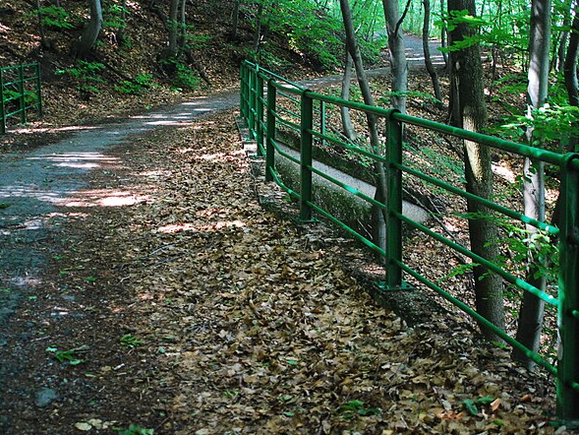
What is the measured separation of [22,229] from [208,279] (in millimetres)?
2470

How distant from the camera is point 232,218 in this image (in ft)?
26.4

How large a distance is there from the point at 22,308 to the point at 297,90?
3.89m

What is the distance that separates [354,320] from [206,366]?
114 cm

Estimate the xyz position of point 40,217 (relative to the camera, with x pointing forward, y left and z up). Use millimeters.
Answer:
(8077, 2854, 6)

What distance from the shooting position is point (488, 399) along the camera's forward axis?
382 cm

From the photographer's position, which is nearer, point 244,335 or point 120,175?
point 244,335

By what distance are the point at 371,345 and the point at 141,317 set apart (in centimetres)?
185

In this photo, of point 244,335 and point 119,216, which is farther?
point 119,216

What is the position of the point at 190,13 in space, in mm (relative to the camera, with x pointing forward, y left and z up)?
(30121, 4206, 8633)

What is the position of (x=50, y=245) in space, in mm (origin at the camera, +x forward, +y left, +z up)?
(7057, 2395, -281)

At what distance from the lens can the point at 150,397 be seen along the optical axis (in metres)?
4.34

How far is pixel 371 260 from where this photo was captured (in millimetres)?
6091

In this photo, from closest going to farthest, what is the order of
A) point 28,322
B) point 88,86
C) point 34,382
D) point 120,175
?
point 34,382 → point 28,322 → point 120,175 → point 88,86

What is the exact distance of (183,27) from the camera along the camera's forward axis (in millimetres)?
24672

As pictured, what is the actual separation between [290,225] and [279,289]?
60.5 inches

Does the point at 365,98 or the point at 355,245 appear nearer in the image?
the point at 355,245

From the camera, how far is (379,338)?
16.0ft

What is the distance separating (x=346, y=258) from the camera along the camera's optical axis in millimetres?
6205

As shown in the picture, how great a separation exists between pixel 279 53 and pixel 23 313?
26.6 m

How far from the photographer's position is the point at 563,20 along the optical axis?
31.1ft

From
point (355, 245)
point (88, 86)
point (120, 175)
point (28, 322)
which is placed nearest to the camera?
point (28, 322)

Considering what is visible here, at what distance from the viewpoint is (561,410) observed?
11.2ft
